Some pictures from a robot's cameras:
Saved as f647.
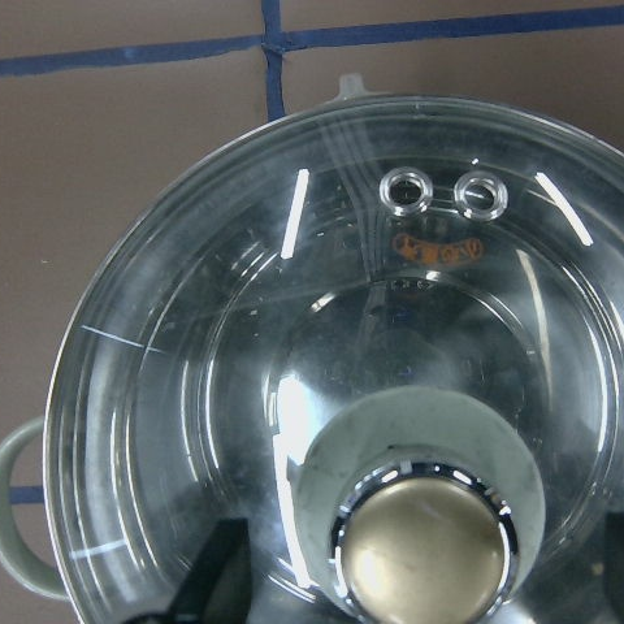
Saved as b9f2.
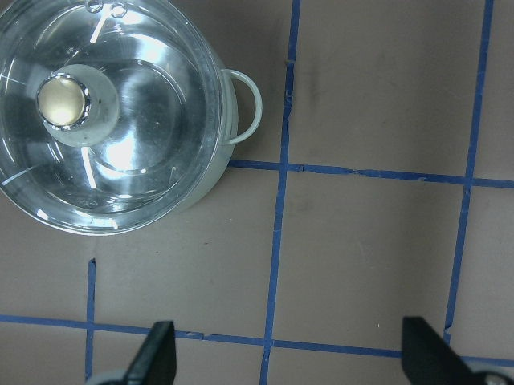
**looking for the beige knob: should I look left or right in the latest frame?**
left

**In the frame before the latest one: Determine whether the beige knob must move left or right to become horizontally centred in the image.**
left

